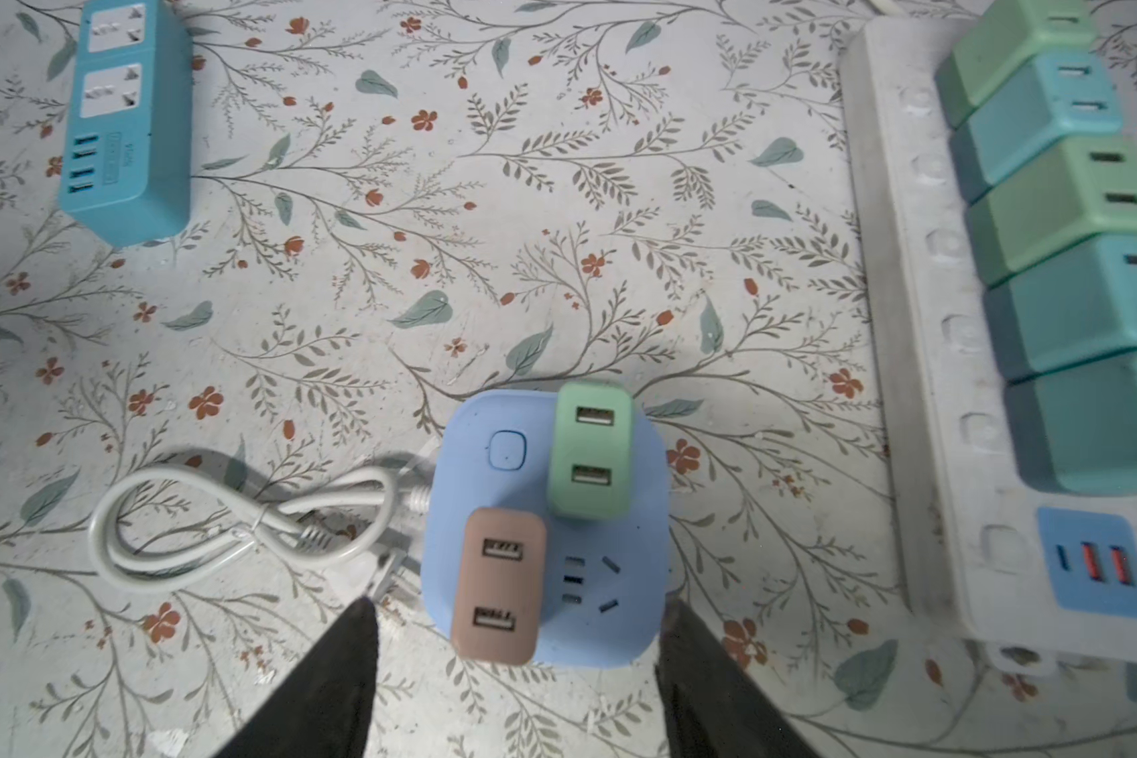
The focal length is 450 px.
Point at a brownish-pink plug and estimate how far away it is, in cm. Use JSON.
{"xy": [504, 587], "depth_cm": 13.4}
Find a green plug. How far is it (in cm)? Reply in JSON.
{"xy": [590, 455], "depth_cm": 14.5}
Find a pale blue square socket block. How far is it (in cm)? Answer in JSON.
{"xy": [604, 642], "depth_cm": 16.8}
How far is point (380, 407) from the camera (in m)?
0.231
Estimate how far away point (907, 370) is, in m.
0.204
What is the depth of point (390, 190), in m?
0.273
